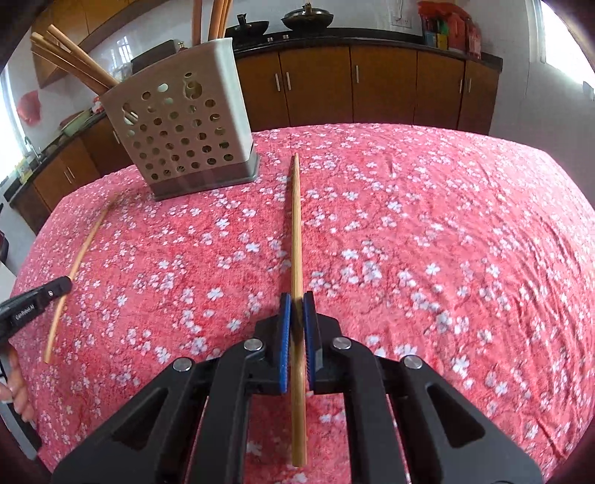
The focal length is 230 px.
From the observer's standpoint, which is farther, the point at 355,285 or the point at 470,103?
the point at 470,103

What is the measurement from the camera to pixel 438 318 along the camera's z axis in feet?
0.372

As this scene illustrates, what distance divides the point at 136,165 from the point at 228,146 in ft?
0.361

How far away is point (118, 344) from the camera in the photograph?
12.1 cm

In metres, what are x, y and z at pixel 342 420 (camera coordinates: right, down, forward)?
(0.023, 0.089, 0.088)

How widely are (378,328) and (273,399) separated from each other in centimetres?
6.9

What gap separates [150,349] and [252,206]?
0.474ft

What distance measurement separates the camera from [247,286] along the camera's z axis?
14.7cm

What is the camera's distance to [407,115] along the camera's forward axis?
1.182 m

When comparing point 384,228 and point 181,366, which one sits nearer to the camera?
point 181,366

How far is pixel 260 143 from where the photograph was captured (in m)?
0.281

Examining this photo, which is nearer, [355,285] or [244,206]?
[355,285]

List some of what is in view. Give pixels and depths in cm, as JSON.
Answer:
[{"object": "perforated metal utensil holder", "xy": [185, 137], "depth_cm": 18.0}, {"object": "darker wooden chopstick", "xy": [296, 223], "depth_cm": 16.9}, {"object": "pink floral cloth", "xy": [446, 242], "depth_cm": 14.9}]

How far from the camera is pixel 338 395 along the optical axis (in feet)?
0.320

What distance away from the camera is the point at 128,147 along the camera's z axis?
0.176 m

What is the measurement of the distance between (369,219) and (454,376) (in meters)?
0.129

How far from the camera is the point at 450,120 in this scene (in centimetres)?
116.4

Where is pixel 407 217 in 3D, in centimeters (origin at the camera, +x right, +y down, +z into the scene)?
(8.9, -2.0, 17.0)
